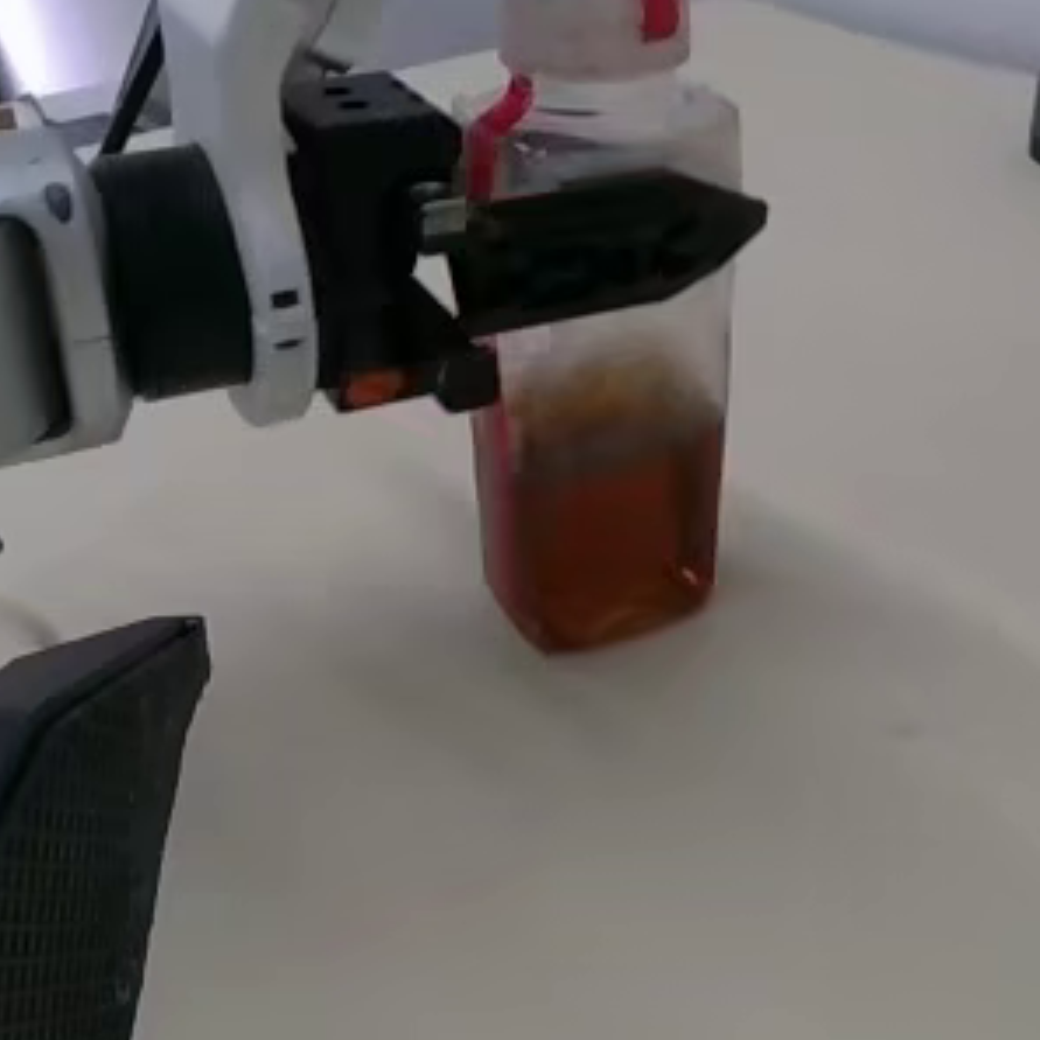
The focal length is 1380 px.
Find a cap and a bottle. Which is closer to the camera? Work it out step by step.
Cap: pixel (593, 12), depth ≈ 25.9 cm
Bottle: pixel (600, 442), depth ≈ 30.6 cm
Compare the depths: 25.9 < 30.6
Answer: cap
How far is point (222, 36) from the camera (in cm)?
23.5
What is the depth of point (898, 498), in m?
0.38
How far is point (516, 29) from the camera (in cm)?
26.9
